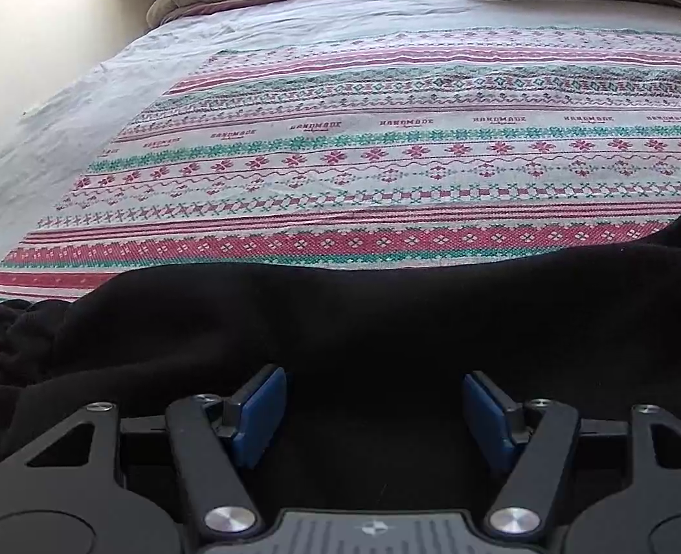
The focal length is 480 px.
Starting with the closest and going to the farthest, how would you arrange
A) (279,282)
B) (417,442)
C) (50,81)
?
(417,442)
(279,282)
(50,81)

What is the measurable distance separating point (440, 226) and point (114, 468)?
195mm

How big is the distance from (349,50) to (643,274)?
0.452 meters

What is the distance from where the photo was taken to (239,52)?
0.594 m

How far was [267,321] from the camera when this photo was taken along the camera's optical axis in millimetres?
148

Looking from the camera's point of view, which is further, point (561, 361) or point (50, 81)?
point (50, 81)

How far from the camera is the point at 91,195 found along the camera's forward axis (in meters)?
0.336

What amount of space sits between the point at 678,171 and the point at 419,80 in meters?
0.234

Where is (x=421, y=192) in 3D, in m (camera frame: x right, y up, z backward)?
(0.045, 0.047, -0.262)

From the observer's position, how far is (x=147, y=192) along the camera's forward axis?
32.0 centimetres

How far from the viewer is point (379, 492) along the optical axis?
0.121 m

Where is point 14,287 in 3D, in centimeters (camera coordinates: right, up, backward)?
(-21.5, -0.8, -26.4)

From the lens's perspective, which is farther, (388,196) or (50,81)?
(50,81)

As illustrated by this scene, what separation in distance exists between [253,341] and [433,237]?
118 mm

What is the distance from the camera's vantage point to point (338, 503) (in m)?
0.121

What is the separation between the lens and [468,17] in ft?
1.898

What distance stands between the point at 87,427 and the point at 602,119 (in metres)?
0.355

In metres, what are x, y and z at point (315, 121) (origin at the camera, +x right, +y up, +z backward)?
(-0.020, 0.120, -0.359)

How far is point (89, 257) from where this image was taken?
10.65 inches

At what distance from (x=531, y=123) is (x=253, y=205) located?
0.198 m

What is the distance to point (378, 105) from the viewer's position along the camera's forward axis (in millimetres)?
364

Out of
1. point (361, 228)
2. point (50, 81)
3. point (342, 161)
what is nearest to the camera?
point (361, 228)

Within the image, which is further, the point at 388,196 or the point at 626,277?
the point at 388,196
